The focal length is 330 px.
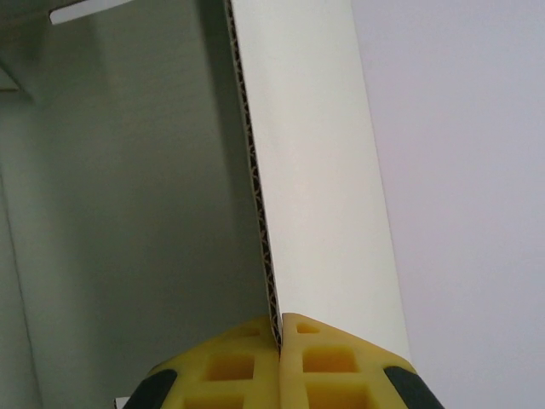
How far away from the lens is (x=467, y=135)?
1.412 feet

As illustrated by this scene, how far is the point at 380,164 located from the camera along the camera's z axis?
50.2cm

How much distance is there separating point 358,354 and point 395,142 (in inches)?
18.13

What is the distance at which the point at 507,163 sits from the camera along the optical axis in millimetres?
412

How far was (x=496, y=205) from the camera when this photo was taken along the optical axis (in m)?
0.43

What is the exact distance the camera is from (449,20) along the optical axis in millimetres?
416

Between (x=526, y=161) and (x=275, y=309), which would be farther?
(x=526, y=161)

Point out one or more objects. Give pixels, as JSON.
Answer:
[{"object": "card", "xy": [315, 170]}]

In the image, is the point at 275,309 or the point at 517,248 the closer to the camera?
the point at 275,309

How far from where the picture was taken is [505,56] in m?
0.39

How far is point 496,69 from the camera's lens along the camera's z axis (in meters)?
0.40

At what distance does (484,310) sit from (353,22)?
448 mm

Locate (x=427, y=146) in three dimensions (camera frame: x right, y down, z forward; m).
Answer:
(0.214, -0.079, 0.461)

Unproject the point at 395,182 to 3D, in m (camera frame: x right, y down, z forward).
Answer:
(0.181, -0.032, 0.495)

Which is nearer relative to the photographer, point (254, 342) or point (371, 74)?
point (254, 342)

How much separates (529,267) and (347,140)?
285 mm

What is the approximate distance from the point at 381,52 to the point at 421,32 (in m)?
0.05

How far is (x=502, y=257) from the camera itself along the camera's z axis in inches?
17.17
